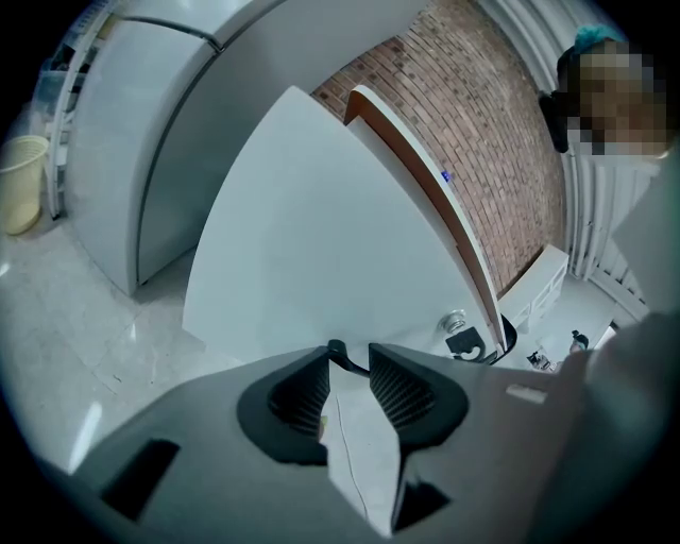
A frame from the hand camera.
I'd like the distance from the camera to point [458, 237]. Report lengths in centimetres. Answer: 28.2 centimetres.
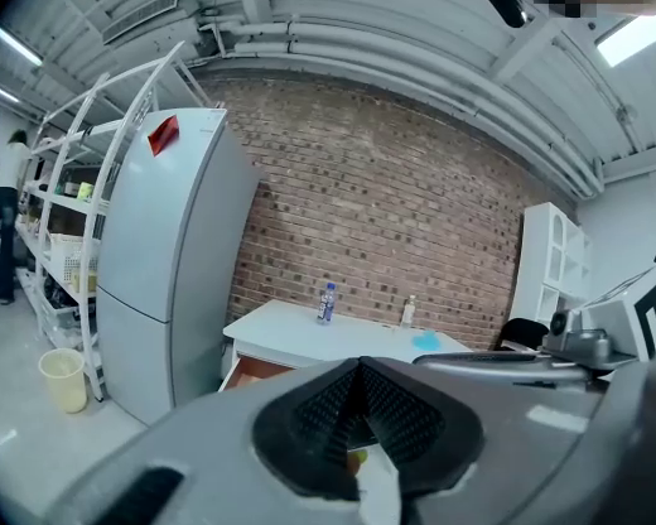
I'd like the distance from the camera to point [478, 335]. Report lengths in centimetres. Answer: 117.3 centimetres.
